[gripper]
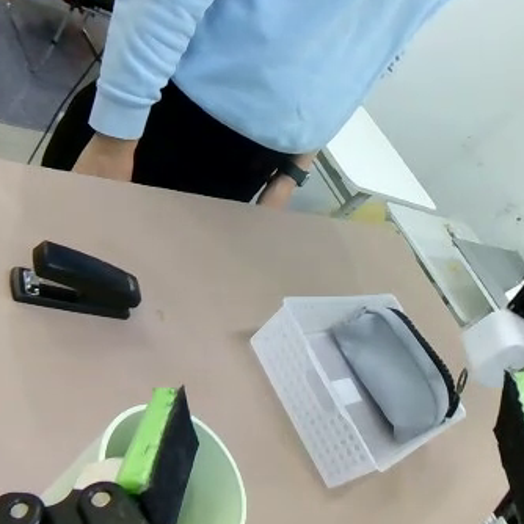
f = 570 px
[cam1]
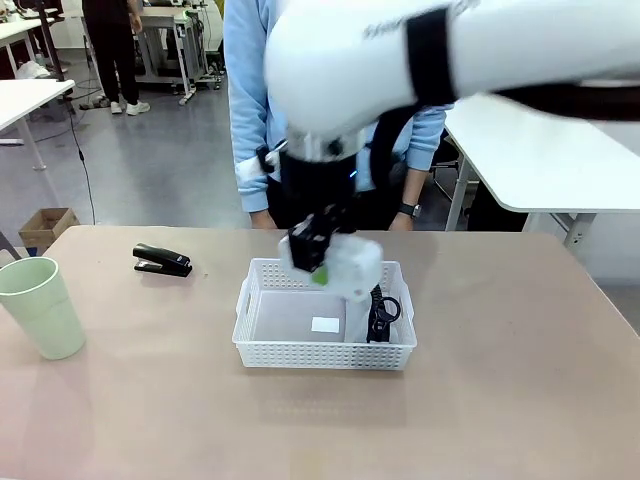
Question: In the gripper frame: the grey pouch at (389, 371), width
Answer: 108 millimeters.

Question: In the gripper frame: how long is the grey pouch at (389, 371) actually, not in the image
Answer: 184 millimeters.

